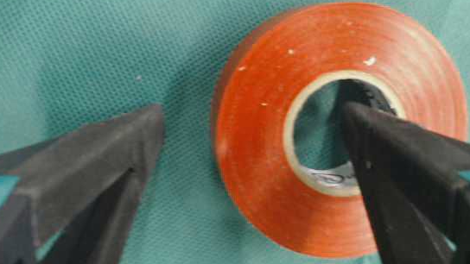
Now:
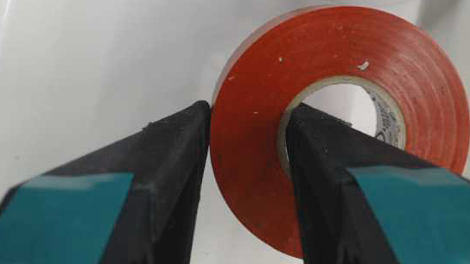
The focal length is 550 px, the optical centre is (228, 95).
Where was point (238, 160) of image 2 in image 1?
moved
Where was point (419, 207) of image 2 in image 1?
on the gripper
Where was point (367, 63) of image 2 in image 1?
moved
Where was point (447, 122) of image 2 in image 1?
moved
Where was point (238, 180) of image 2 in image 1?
moved
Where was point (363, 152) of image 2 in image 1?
on the gripper
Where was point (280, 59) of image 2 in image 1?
moved
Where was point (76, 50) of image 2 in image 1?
out of view
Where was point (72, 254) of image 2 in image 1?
on the gripper
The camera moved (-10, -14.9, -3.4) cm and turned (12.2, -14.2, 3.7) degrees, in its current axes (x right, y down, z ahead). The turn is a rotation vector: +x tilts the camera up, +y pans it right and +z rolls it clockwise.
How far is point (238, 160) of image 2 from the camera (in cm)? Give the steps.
In image 1: it moved, so can't triangulate
Estimated depth: about 13.3 cm
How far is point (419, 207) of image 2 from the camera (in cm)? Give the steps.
In image 1: it moves with the camera, so can't triangulate
Estimated depth: about 7.4 cm
